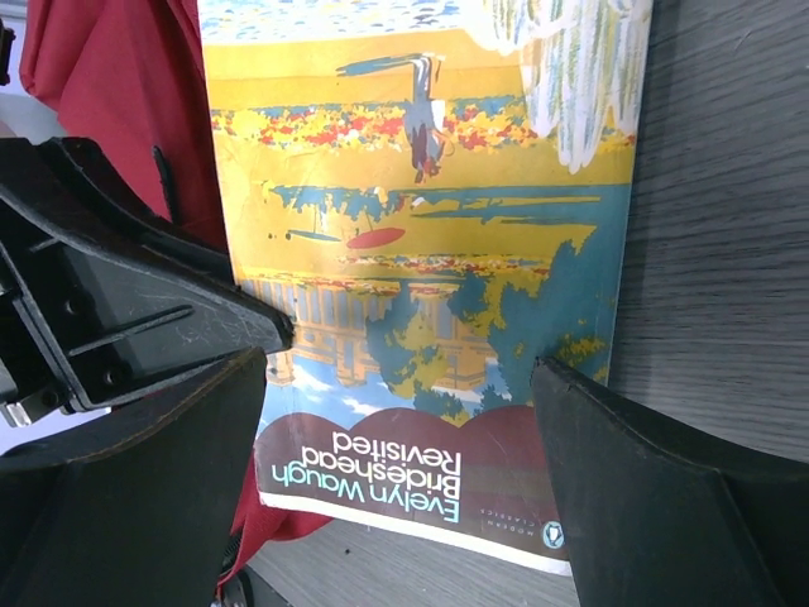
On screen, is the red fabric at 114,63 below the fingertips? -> No.
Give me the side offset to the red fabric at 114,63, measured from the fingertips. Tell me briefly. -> It's 18.4 centimetres left.
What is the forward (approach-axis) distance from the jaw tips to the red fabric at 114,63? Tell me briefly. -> 23.3 centimetres in the pointing direction.
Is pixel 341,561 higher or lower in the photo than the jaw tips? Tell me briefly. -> In the photo, pixel 341,561 appears lower than the jaw tips.
